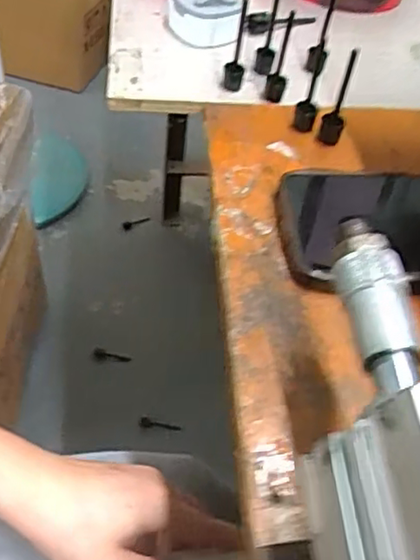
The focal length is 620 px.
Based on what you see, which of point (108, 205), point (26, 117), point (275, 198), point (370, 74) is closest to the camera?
point (275, 198)

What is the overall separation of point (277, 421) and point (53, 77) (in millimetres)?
1424

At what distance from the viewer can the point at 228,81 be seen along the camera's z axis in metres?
0.413

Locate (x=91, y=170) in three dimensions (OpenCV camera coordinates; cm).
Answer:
(-26.8, -24.8, 137.8)

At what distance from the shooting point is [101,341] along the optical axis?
111.5 centimetres

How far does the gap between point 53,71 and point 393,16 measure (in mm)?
1157

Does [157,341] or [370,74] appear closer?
[370,74]

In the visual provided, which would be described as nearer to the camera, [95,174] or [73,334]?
[73,334]

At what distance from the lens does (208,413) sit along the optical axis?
3.532ft

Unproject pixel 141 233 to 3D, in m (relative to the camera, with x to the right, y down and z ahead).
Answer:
(-0.143, -0.097, 1.279)

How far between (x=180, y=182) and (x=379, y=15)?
2.489ft

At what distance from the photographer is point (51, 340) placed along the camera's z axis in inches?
44.09

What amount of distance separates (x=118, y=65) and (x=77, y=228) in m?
0.888

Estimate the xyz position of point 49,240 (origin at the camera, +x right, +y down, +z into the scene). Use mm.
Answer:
(-327, -81, 1252)

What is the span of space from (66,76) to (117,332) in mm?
738

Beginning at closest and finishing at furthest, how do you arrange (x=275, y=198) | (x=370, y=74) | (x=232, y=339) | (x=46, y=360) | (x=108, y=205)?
(x=232, y=339) → (x=275, y=198) → (x=370, y=74) → (x=46, y=360) → (x=108, y=205)

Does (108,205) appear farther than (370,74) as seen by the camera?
Yes

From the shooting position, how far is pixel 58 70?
4.902 ft

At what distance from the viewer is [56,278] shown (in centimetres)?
119.9

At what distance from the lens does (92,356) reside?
3.625ft

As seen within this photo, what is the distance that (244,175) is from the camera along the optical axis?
0.357 meters

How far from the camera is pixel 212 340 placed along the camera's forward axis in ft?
3.579

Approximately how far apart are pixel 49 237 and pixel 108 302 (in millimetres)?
208
